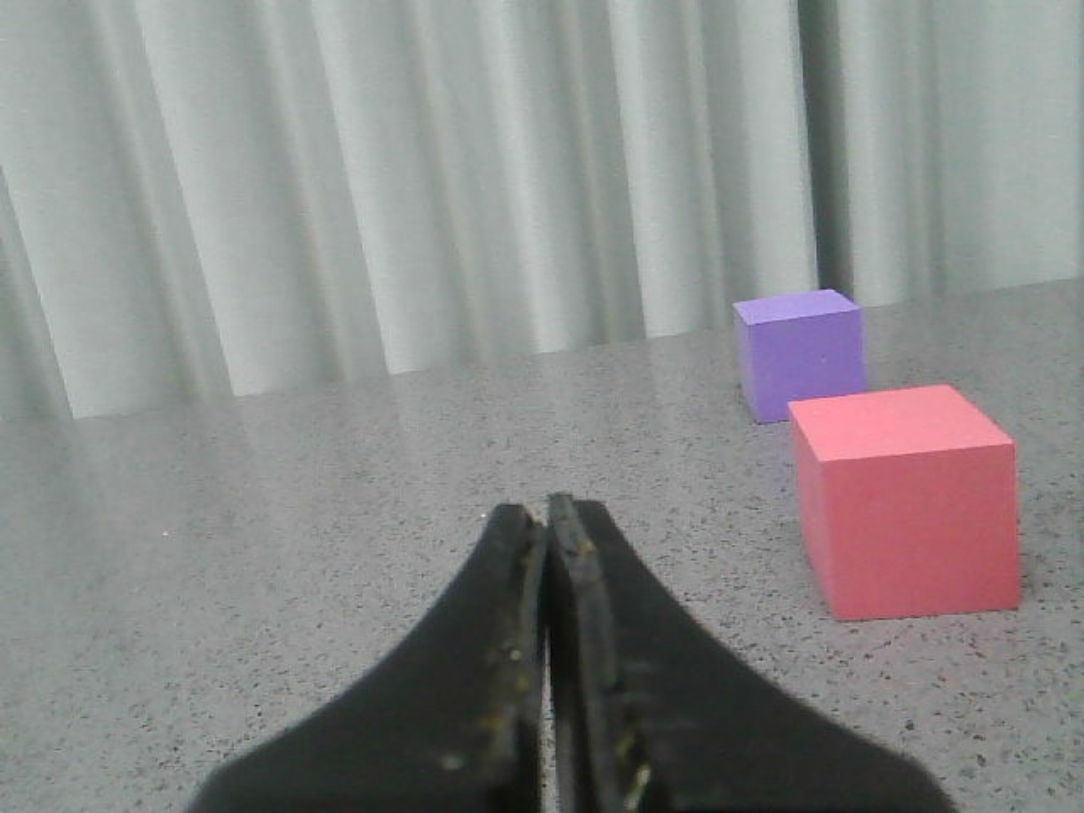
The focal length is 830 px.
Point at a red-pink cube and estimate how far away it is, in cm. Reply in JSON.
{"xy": [905, 470], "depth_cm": 27.1}
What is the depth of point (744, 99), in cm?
66.7
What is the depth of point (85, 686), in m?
0.328
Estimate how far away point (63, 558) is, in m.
0.457
